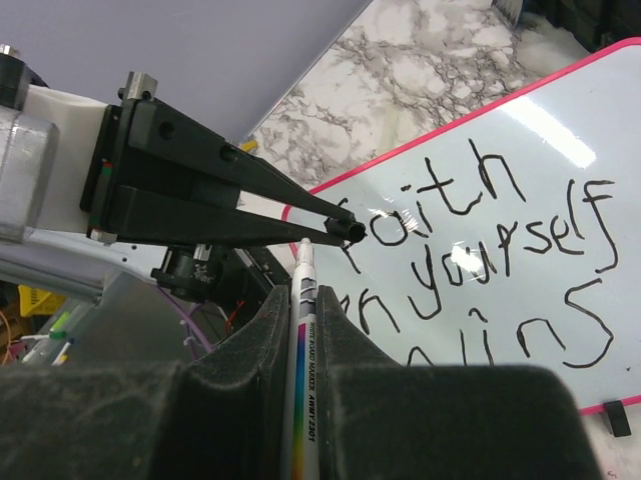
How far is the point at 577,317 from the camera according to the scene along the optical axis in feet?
1.081

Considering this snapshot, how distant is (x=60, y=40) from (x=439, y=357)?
2.067 feet

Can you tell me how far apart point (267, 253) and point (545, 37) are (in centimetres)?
49.5

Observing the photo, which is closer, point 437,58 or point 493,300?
point 493,300

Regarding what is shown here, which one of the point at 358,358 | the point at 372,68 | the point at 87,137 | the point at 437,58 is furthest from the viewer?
the point at 372,68

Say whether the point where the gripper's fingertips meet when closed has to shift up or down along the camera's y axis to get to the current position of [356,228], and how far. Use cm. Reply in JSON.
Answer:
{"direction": "up", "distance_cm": 2.7}

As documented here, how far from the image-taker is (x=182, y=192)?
7.88 inches

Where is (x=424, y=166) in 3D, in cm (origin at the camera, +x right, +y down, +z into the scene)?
(9.1, -6.9, 35.6)

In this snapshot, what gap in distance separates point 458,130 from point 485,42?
12.23 inches

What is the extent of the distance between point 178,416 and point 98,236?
0.529 feet

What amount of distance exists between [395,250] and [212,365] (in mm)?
309

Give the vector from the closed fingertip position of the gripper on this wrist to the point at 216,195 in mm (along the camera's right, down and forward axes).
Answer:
(-54, -46, 72)

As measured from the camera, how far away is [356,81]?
65.7cm

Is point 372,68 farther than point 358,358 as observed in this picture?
Yes

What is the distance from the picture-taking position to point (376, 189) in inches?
14.57

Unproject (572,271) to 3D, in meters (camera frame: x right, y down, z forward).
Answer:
(0.210, 0.025, 0.328)

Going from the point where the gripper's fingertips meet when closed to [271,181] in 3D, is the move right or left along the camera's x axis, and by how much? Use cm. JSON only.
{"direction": "left", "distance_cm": 2.1}

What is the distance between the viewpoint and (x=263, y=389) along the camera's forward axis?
7.5 centimetres

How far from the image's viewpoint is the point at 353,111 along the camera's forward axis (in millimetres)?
636

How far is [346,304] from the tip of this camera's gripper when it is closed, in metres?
0.244

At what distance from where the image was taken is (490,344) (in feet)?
1.154

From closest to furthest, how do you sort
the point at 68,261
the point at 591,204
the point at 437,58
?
1. the point at 591,204
2. the point at 437,58
3. the point at 68,261

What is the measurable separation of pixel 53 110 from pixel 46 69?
52.3 centimetres

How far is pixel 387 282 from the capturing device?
374 millimetres

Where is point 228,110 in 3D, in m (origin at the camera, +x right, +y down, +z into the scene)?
(-0.177, -0.247, 0.735)

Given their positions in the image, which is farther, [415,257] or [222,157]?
[415,257]

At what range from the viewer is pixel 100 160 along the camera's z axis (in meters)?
0.174
